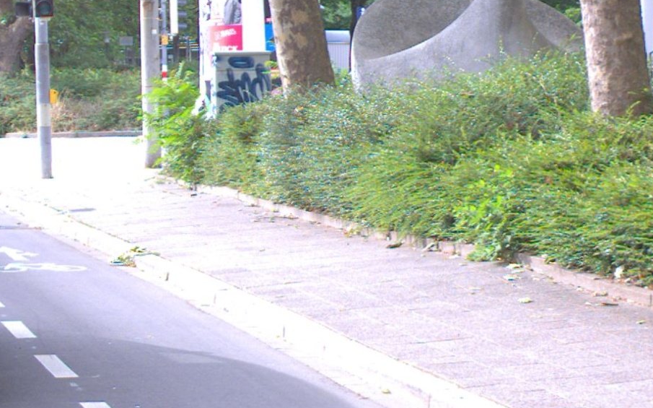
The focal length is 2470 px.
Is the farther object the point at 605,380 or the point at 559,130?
the point at 559,130

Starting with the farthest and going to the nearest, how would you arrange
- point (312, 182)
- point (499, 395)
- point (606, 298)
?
point (312, 182) → point (606, 298) → point (499, 395)

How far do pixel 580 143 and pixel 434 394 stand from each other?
17.2 ft

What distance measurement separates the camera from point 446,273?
16.5 m

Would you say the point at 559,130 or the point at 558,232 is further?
the point at 559,130

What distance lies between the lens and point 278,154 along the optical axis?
24.0 m

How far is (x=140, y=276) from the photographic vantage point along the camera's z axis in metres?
18.9

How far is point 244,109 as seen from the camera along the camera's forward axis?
106 ft

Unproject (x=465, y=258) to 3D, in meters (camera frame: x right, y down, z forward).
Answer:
(1.00, 0.39, 17.73)

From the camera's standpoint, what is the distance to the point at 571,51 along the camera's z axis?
21.5 metres

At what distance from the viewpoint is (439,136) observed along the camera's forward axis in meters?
19.3

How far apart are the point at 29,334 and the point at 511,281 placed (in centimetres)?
328

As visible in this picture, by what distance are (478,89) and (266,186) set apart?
5.96 meters

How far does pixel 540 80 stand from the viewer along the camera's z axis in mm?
19865

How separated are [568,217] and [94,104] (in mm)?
43327

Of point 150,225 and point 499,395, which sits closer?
point 499,395

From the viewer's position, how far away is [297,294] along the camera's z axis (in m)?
16.2

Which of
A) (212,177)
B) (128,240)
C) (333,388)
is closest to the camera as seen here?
(333,388)

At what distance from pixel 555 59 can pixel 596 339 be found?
8052 mm

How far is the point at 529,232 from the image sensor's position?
16.6 m

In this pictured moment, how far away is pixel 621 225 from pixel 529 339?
1.83 m

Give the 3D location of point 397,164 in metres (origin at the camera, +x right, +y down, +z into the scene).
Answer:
(0.56, -0.31, 19.36)

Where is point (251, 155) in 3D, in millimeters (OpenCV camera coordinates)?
(-800, -515, 26457)
